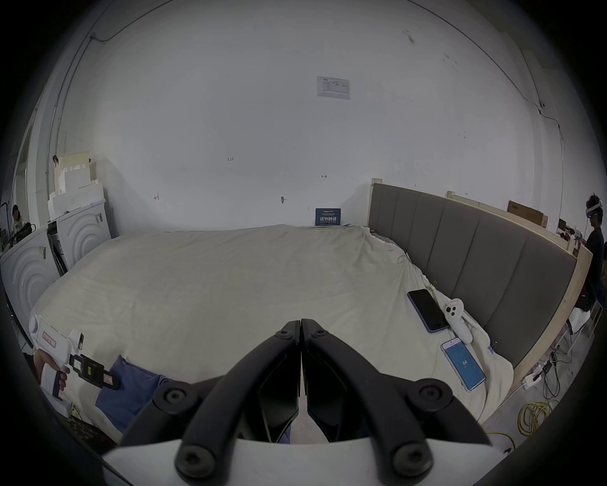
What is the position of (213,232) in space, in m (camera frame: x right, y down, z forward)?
(-0.572, -0.070, 1.043)

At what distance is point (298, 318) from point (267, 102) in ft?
3.93

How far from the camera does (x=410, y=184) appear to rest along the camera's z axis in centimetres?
117.3

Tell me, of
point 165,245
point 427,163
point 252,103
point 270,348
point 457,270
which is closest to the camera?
point 270,348

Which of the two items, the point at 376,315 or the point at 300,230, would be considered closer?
the point at 376,315

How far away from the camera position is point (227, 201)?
1116 mm

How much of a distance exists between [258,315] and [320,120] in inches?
44.67

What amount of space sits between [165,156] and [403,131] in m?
1.73

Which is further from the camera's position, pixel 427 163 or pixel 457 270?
pixel 427 163

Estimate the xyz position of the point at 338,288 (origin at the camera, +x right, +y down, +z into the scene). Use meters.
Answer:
(0.109, 0.140, 0.546)

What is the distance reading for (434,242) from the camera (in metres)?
0.53

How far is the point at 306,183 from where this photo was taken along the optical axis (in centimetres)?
112.6

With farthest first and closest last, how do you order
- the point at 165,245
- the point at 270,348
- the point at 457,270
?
the point at 165,245
the point at 457,270
the point at 270,348

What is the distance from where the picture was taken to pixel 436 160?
1.10 metres

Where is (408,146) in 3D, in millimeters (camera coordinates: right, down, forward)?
(773, -714, 1060)

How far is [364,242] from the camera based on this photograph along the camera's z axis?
86.0 cm

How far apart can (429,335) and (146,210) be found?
1798mm

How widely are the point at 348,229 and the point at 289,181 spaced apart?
0.48 meters

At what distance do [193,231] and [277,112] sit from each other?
969mm

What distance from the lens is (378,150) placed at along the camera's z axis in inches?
42.00

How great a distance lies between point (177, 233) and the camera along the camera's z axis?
1.03 meters

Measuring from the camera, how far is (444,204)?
481mm
